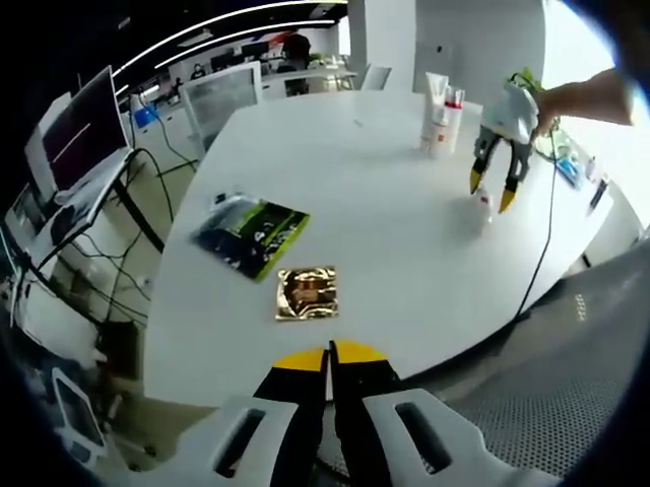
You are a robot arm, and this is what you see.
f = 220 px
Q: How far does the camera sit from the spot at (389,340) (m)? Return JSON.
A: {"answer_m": 0.186}
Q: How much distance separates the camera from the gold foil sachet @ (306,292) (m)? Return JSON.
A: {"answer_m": 0.224}
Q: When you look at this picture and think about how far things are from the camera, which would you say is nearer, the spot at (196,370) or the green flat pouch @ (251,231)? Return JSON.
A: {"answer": "spot at (196,370)"}
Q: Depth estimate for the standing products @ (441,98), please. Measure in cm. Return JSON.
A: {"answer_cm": 32.2}
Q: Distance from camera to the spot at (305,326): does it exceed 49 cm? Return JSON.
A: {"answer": false}
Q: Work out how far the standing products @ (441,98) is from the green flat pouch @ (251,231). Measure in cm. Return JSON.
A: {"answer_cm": 43.5}
